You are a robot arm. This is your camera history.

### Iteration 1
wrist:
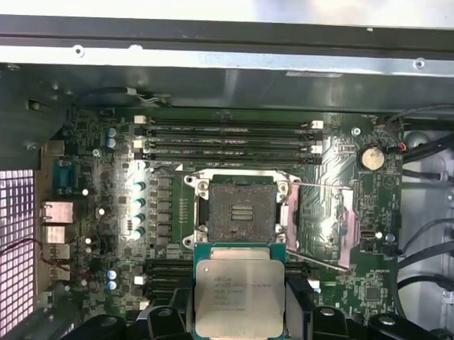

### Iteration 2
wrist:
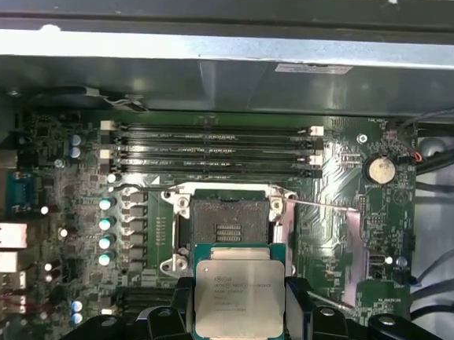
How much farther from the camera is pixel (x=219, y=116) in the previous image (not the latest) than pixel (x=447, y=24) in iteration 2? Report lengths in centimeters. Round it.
19 cm
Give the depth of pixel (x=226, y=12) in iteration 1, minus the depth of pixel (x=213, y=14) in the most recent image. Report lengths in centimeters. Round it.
21 cm
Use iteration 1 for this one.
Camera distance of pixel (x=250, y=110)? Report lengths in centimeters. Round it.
approx. 28 cm
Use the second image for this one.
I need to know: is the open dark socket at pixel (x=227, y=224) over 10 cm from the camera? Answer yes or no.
yes
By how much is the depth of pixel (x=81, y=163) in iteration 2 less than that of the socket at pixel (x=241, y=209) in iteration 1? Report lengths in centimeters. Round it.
4 cm
